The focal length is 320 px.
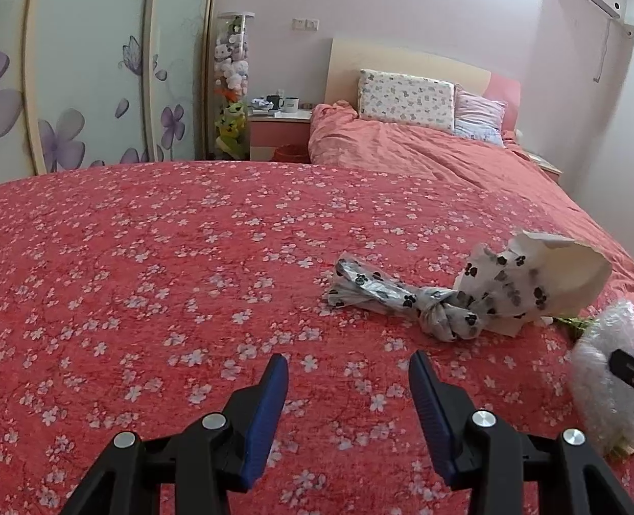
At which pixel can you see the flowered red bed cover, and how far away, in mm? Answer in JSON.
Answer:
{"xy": [147, 281], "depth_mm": 210}

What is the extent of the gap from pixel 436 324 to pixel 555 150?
120.85 inches

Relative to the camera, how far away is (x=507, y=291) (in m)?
0.169

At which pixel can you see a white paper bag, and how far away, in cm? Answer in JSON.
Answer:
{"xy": [566, 276], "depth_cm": 14.2}

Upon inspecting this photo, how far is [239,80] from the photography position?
6.065 feet

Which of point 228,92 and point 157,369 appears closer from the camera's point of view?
point 157,369

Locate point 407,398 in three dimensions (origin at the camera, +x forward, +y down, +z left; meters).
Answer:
(0.154, 0.076, -0.048)

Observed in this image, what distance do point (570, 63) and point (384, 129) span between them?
199.7cm

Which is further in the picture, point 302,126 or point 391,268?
point 302,126

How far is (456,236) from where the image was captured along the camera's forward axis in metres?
0.298

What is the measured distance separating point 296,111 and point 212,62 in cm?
72.6

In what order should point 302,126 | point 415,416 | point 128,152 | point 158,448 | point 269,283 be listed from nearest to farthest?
point 158,448
point 415,416
point 269,283
point 128,152
point 302,126

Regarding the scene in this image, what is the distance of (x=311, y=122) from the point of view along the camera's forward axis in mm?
1794

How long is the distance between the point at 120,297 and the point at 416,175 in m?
1.142

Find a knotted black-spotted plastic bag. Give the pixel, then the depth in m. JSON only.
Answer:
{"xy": [402, 301], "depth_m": 0.198}

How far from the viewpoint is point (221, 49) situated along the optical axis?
168.5 centimetres

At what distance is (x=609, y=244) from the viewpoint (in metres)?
0.947

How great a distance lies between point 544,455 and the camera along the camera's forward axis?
5.3 cm

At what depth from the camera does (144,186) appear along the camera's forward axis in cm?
33.6

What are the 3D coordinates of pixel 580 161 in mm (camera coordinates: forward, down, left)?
(2189, -1032, -2539)
